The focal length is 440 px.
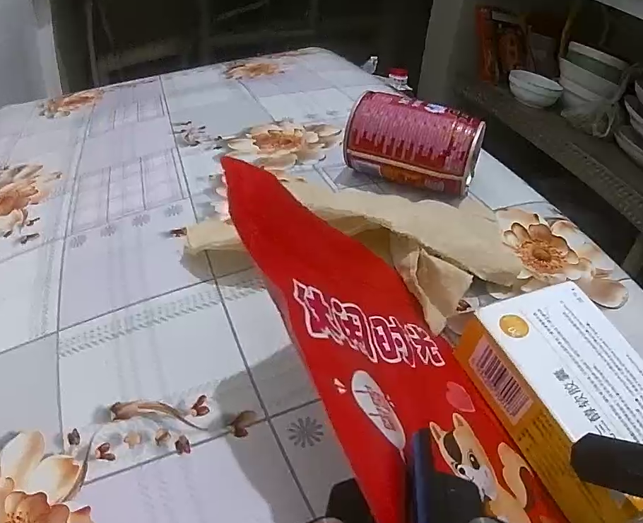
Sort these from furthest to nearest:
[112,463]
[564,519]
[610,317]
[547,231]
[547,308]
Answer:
[547,231]
[610,317]
[547,308]
[112,463]
[564,519]

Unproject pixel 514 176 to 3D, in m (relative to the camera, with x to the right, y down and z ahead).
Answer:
(0.160, -0.078, 0.343)

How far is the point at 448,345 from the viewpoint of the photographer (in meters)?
0.19

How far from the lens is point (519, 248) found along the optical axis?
0.27 m

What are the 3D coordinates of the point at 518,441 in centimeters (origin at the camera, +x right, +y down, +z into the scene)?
(8.1, 7.3, 15.6)

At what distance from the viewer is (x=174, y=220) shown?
11.17 inches

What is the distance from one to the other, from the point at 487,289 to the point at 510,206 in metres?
0.10

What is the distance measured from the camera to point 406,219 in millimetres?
251

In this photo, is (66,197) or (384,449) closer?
(384,449)

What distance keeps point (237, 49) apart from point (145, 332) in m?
1.28

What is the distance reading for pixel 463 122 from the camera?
0.911ft

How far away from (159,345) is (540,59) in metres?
1.14

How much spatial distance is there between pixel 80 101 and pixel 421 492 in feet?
2.09

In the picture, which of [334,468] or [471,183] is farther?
[471,183]

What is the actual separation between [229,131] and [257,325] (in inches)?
9.66

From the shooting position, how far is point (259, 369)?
0.19 meters

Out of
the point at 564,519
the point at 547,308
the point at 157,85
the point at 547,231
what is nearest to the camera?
the point at 564,519

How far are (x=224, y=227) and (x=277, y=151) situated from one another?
0.12 m

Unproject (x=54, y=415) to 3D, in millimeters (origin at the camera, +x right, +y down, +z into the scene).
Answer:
(-131, 64, 171)

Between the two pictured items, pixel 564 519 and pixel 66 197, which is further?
pixel 66 197

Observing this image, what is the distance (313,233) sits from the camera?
15.4 cm

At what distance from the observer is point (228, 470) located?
15.5 centimetres

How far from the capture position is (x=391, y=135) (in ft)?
0.92
